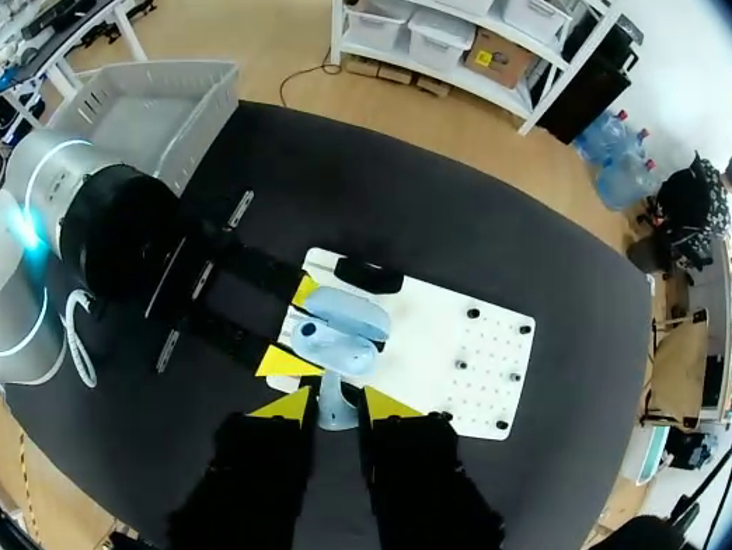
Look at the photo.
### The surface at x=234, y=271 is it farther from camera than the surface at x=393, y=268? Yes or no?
No.

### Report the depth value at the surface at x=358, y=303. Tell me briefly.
Roughly 15.4 centimetres.

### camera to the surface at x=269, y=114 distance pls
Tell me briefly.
Estimated at 36.7 centimetres.

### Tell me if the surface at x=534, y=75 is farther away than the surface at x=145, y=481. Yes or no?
Yes.

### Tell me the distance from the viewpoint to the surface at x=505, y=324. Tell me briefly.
Around 33.0 centimetres.

